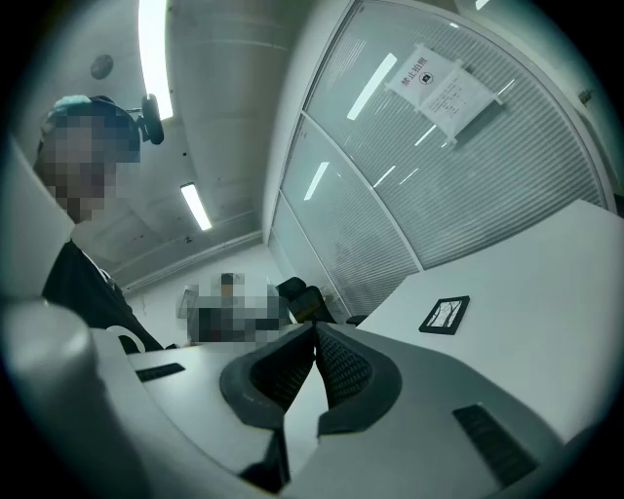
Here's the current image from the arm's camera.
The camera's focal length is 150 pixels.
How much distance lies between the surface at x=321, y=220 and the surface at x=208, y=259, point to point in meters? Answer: 3.43 metres.
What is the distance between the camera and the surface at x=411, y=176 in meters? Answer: 0.69 metres.
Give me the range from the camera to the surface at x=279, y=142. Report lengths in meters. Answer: 1.55 metres.
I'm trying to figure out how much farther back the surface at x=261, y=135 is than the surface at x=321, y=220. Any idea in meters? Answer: 0.63 metres.
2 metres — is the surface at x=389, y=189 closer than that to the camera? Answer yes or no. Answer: Yes.
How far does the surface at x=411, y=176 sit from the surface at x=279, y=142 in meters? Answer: 1.59 metres.
